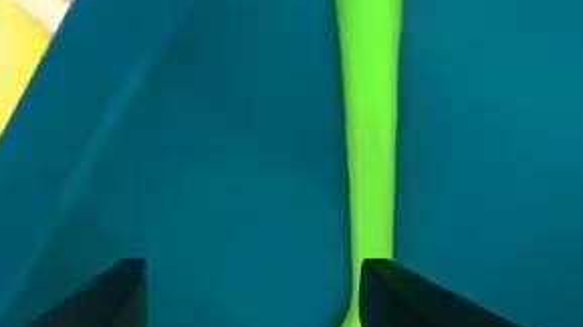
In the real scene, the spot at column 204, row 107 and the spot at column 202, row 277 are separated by 47 mm, point to point.
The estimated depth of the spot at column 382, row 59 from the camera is 159 mm.
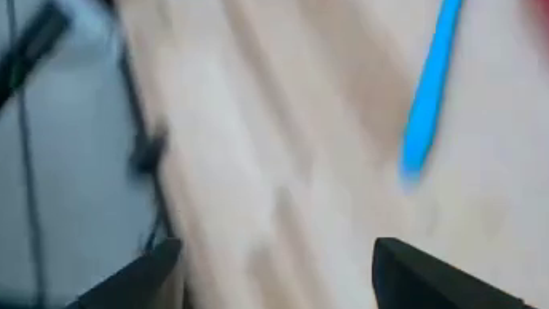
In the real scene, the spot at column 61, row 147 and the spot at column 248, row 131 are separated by 2047 mm, point to point.
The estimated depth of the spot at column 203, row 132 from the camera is 462 mm.
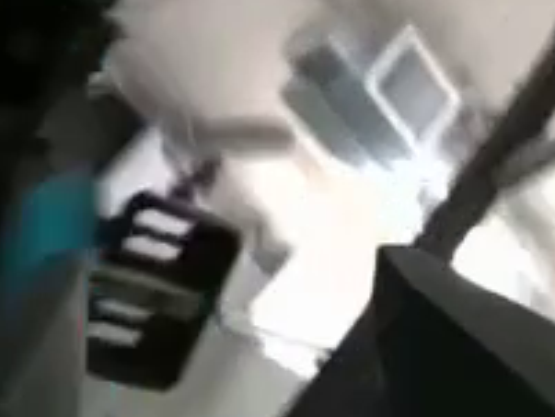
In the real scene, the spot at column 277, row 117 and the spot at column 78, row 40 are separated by 4172 mm, point to point.
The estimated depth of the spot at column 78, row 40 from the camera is 241 mm.
